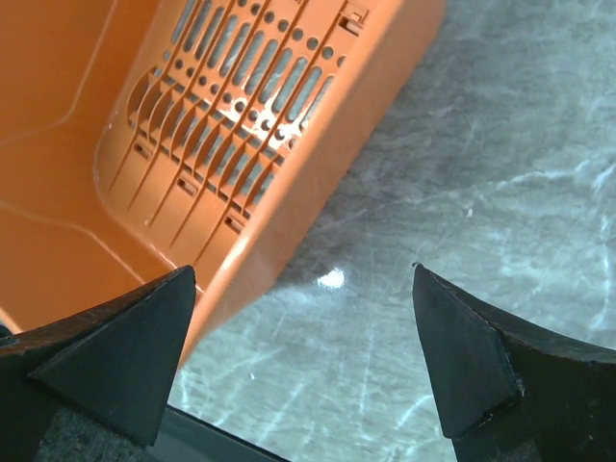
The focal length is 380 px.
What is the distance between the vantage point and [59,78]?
32.6 cm

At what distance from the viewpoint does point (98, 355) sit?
0.277 feet

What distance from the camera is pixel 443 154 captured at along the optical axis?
0.993 ft

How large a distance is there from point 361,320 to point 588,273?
0.588 ft

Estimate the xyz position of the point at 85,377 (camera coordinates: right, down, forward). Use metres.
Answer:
(-0.049, 0.032, 0.080)

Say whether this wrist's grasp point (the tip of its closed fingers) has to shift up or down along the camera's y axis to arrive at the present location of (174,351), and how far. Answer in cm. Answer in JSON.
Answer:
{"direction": "down", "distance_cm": 2.3}

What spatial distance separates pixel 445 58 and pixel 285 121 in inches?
5.43

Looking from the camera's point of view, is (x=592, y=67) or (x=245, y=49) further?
(x=245, y=49)

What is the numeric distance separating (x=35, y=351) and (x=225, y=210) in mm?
286

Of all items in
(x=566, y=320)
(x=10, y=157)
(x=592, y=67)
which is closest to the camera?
(x=592, y=67)

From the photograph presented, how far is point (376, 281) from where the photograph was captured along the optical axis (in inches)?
13.04

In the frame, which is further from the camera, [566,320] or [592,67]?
[566,320]

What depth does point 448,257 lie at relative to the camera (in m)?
0.309

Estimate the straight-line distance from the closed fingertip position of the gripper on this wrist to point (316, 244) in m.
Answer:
0.198

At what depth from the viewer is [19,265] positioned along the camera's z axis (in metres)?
0.281

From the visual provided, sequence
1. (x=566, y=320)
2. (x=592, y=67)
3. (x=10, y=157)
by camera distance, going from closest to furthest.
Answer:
(x=592, y=67), (x=566, y=320), (x=10, y=157)

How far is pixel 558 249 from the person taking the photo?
281 millimetres

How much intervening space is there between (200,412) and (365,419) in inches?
7.31

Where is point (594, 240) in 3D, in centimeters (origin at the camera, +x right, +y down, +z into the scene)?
(20.3, 0.8, 27.3)

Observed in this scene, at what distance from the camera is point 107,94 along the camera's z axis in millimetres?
368

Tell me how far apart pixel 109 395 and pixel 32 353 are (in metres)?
0.029

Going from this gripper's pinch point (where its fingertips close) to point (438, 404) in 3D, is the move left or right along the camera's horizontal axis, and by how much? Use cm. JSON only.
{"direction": "right", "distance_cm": 4.4}

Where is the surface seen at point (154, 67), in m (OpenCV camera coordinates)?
(-0.157, -0.157, 0.365)

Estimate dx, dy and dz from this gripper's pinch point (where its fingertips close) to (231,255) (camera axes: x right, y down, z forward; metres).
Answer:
(-0.035, -0.006, 0.032)

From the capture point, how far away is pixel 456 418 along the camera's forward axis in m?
0.103

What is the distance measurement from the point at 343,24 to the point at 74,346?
11.88 inches
